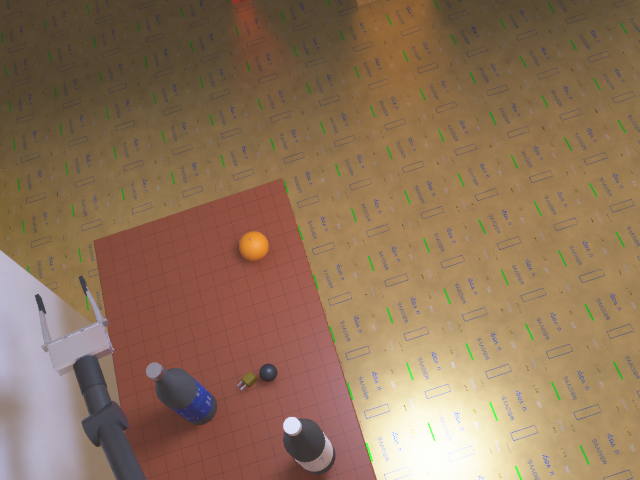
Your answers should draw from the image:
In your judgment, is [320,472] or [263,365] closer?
[320,472]

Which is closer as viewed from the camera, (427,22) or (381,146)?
(381,146)

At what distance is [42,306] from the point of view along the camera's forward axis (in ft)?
4.916

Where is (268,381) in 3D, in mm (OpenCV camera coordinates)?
(-113, 312, 1648)

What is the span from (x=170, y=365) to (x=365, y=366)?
78.6 centimetres

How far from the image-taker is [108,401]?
137.9 cm

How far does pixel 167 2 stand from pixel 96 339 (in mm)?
2084

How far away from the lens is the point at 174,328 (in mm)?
1759

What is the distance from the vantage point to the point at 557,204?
97.28 inches

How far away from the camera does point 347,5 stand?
9.795 ft

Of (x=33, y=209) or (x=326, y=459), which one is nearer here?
(x=326, y=459)

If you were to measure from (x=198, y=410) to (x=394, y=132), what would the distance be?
1.445 meters

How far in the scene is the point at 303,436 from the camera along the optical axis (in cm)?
135.4

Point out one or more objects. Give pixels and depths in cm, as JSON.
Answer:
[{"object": "bottle", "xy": [308, 445], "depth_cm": 137.8}]

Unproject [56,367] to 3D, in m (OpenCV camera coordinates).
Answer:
(-0.499, 0.241, 1.416)

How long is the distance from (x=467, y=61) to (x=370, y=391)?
4.226 ft

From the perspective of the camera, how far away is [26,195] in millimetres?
2814

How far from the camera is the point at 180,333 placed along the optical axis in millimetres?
1751
